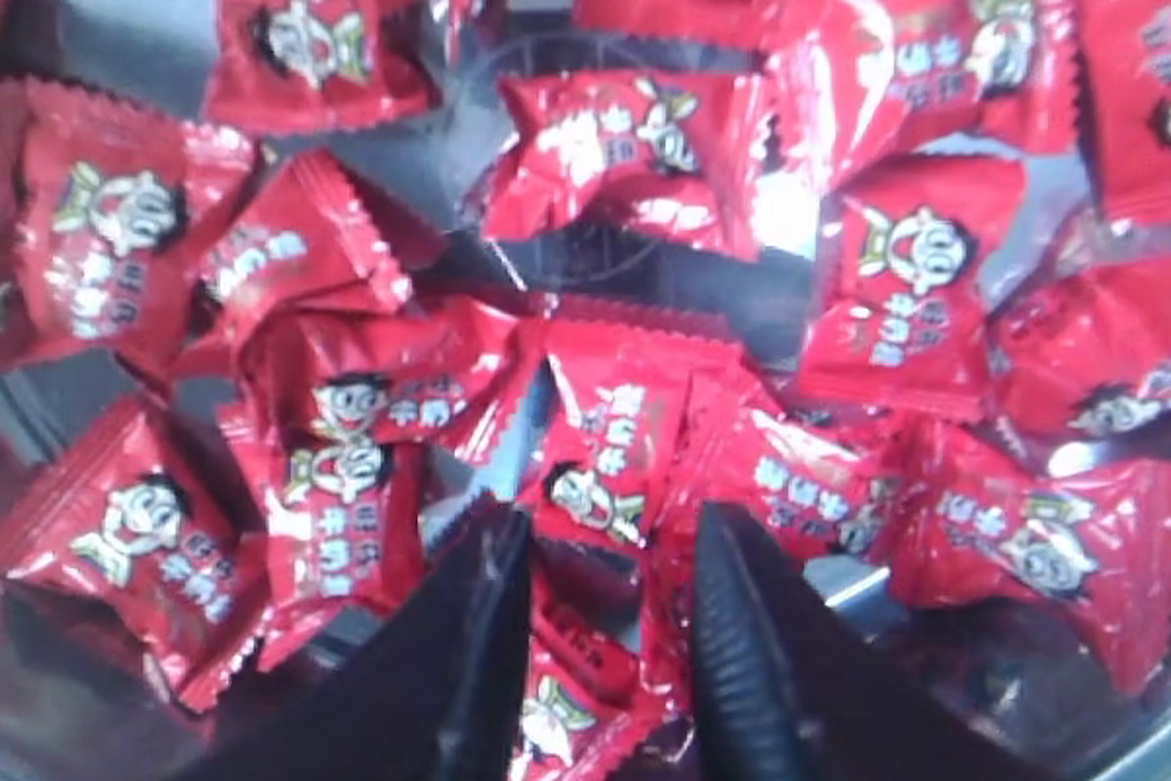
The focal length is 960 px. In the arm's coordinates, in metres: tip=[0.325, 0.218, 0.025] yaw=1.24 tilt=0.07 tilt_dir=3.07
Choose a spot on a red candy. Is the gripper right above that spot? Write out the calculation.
Red candy: at (894, 340)
Where the gripper would land: (618, 483)
Error right in the picture ≈ 0.040 m
Error up in the picture ≈ 0.022 m
Picture right, in the arm's axes = (cos(yaw), sin(yaw)) = (cos(1.24), sin(1.24)) = (0.325, 0.946)
Picture up, in the arm's axes = (-sin(yaw), cos(yaw)) = (-0.946, 0.325)
Move = error right · picture right + error up · picture up = 0.040 · (0.325, 0.946) + 0.022 · (-0.946, 0.325) = (-0.008, 0.045) m
New position = tip + move = (0.325, 0.218) + (-0.008, 0.045) = (0.317, 0.263) m
Length of the move = √((-0.008)² + 0.045²) = 0.046 m
Lined up (within 0.02 m)? 0.046 ≥ 0.02, so no
